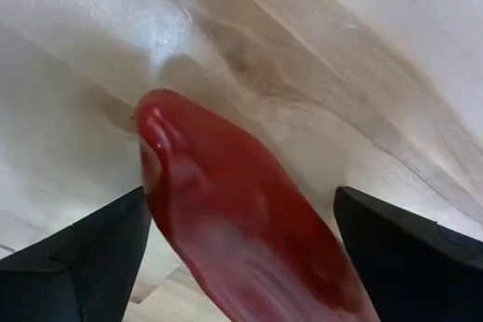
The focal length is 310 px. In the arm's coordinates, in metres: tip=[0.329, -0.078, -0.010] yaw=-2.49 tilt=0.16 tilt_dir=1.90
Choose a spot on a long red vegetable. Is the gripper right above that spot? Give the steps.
Long red vegetable: at (249, 237)
Where the gripper would land: (251, 202)
Offset right in the picture ≈ -0.001 m
Offset up in the picture ≈ 0.000 m
Picture right, in the arm's axes = (cos(yaw), sin(yaw)) = (cos(-2.49), sin(-2.49)) = (-0.795, -0.606)
Picture up, in the arm's axes = (-sin(yaw), cos(yaw)) = (0.606, -0.795)
Move = offset right × picture right + offset up × picture up = -0.001 × (-0.795, -0.606) + 0.000 × (0.606, -0.795) = (0.001, 0.001) m
Target = tip + move = (0.329, -0.078) + (0.001, 0.001) = (0.330, -0.077) m
Distance to move = √(0.001² + 0.001²) = 0.001 m
Lined up (within 0.02 m)? 0.001 < 0.02, so yes
